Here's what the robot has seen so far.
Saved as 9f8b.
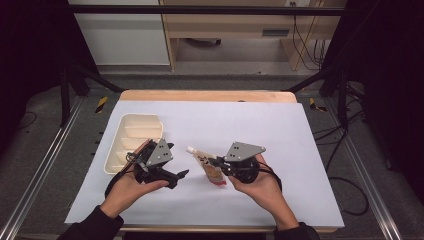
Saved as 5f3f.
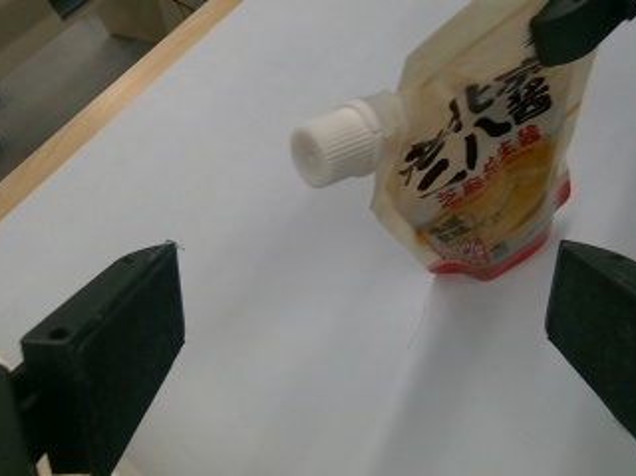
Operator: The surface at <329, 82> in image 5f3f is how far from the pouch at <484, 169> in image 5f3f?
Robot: 0.227 m
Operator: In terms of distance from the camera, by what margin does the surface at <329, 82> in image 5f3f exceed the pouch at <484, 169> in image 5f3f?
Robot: 0.195 m
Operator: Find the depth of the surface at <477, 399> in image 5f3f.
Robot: 0.201 m
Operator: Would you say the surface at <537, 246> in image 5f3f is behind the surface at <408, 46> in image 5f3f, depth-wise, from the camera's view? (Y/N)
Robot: N
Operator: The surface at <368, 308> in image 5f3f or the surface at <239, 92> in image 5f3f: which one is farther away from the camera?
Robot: The surface at <239, 92> in image 5f3f
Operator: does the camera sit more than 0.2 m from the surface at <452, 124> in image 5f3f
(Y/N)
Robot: N
